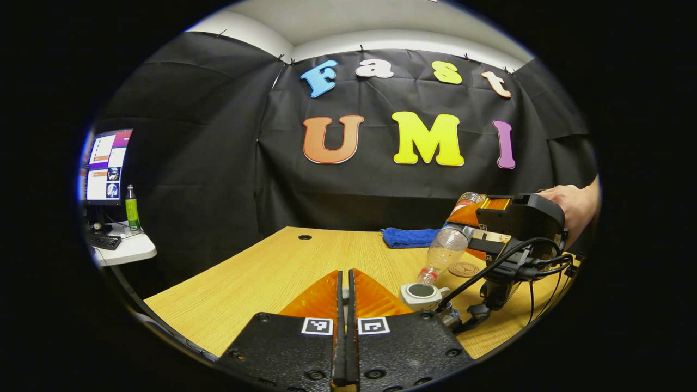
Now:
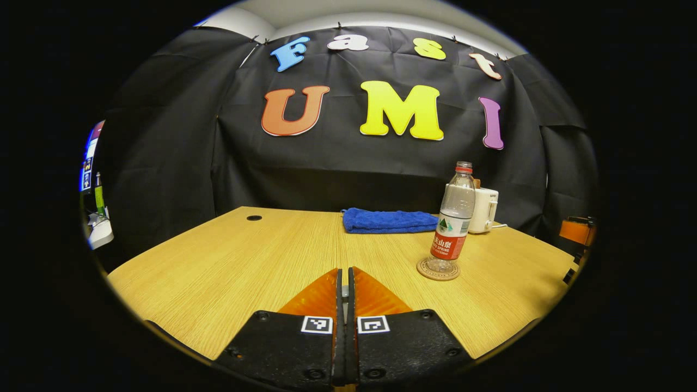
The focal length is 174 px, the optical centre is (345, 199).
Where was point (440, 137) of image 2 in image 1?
[461, 163]
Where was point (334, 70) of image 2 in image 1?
[365, 99]
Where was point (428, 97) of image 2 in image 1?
[450, 125]
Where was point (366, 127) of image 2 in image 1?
[399, 157]
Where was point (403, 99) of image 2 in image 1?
[429, 129]
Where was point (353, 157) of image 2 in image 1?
[389, 183]
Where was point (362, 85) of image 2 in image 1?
[393, 116]
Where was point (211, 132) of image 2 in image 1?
[252, 155]
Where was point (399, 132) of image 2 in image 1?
[427, 160]
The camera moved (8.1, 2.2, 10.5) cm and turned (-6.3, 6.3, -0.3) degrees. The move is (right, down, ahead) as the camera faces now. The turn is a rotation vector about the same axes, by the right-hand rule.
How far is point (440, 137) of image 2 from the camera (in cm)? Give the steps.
In image 1: (461, 163)
Lens distortion: too large to triangulate
Depth ≈ 58.6 cm
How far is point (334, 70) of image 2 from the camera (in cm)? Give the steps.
In image 1: (365, 99)
Lens distortion: too large to triangulate
Depth ≈ 59.9 cm
